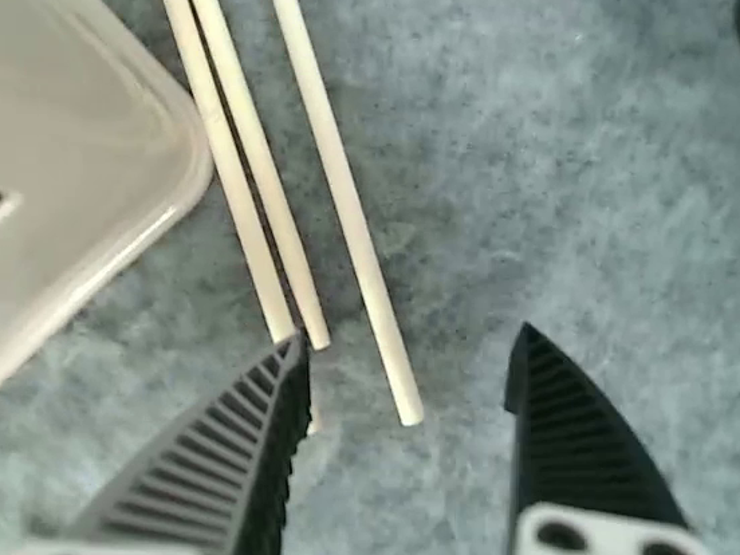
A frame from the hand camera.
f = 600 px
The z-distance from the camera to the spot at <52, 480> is 14.8 cm.
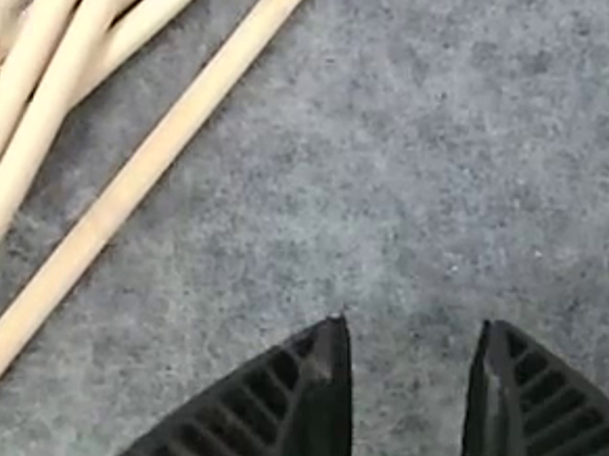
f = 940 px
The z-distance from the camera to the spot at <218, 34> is 18.1 cm.
